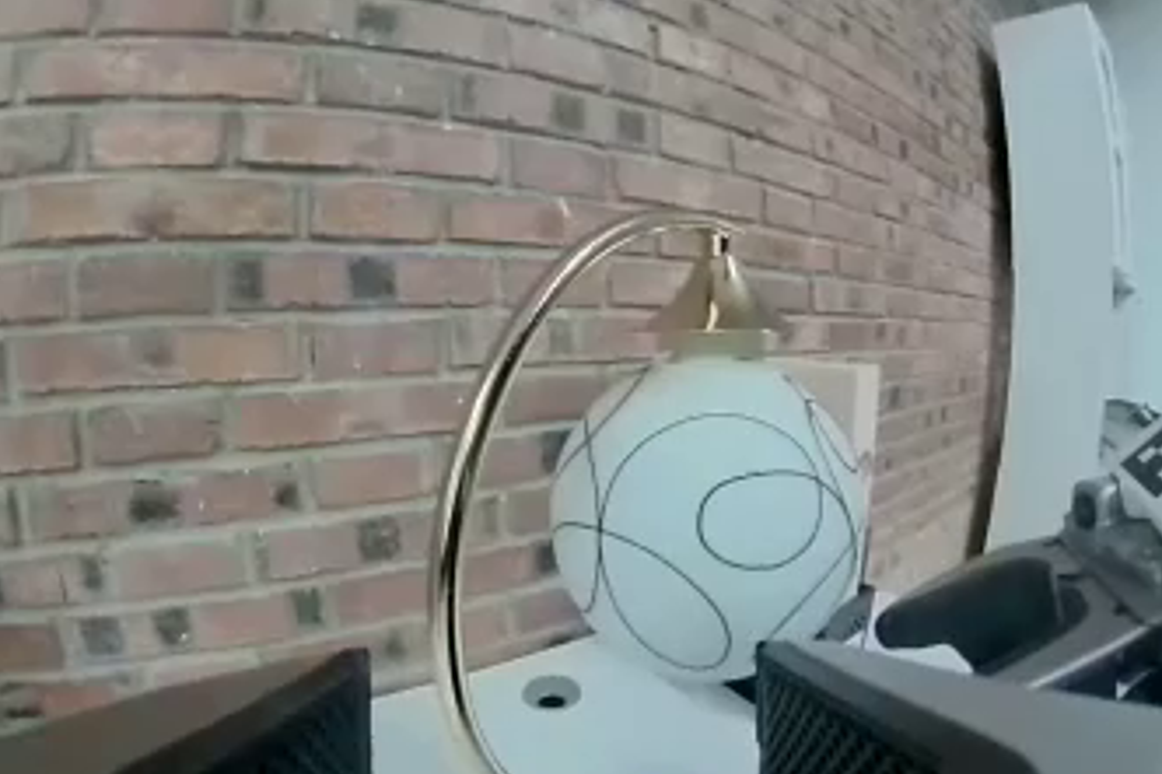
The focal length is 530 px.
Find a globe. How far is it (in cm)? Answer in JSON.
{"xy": [708, 502], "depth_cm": 16.2}
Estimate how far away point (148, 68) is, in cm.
31.7
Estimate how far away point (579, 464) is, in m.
0.195
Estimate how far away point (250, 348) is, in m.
0.392
